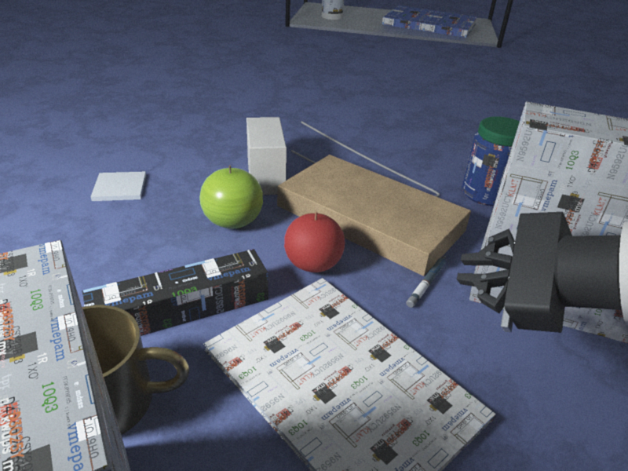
Comparing the spot at pixel column 163, row 38 with the spot at pixel column 527, row 209, the object at greater depth is the spot at pixel column 163, row 38.
Comparing the book at column 346, row 387 with the box at column 266, row 152, the object at greater depth is the box.
Comparing the spot at pixel column 337, row 191 with the spot at pixel column 497, row 319, the object at greater depth is the spot at pixel column 337, row 191.
